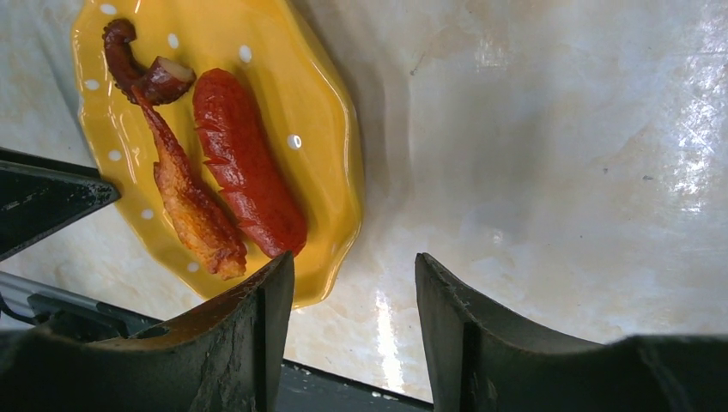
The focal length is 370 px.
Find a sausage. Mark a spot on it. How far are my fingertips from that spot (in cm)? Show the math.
Where the fingertips would meet: at (354, 259), depth ≈ 14.9 cm
Sausage: at (241, 162), depth ≈ 17.0 cm
Ahead = object depth - fingertip depth = 17.0 - 14.9 = 2.1 cm
Right of the fingertips ≈ -5.2 cm
Down from the fingertips ≈ -4.1 cm
Distance = sqrt(ahead^2 + right^2 + down^2) = sqrt(2.1^2 + (-5.2)^2 + (-4.1)^2) = 6.9 cm
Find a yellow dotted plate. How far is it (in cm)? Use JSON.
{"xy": [246, 36], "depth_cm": 16.7}
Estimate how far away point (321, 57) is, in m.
0.15
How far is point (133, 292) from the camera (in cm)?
34.1
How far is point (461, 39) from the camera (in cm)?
13.8
